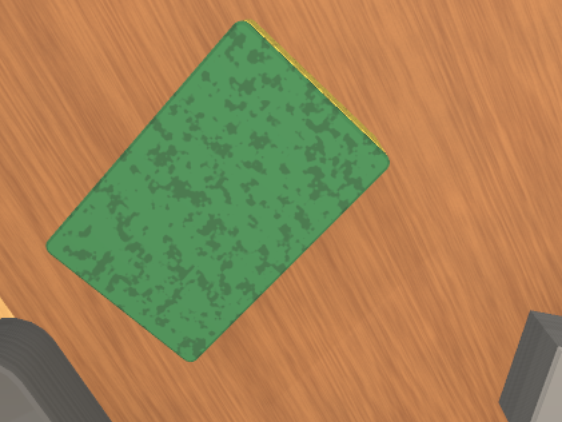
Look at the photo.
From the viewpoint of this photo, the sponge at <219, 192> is 8 in away.
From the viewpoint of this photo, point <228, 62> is 8 in away.
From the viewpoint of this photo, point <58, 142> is 10 in away.
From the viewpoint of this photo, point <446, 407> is 11 in away.
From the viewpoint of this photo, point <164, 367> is 11 in away.
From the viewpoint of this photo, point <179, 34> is 9 in away.
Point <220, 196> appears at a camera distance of 8 in.
